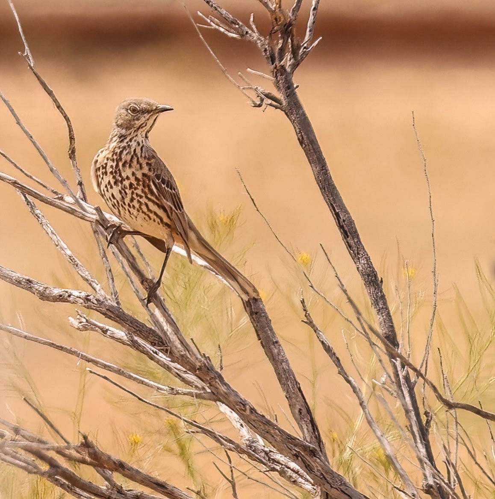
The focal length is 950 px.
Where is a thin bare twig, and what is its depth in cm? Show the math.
Location: (434, 250)
Opposite edges: (413, 113), (425, 372)
Span in the image = √((425 − 413)² + (372 − 113)²) = 259 px
True span ≈ 17.9 cm
Depth = focal length × true span / span in the image = 950 × 17.9 / 259 = 65.7 cm
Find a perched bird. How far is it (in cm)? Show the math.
Location: (152, 192)
Opposite edges: (115, 114), (243, 299)
Span in the image = √((243 − 115)² + (299 − 114)²) = 225 px
True span ≈ 18.5 cm
Depth = focal length × true span / span in the image = 950 × 18.5 / 225 = 78.1 cm
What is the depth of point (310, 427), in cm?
65.0
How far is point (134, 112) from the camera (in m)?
0.817
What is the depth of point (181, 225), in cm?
76.9
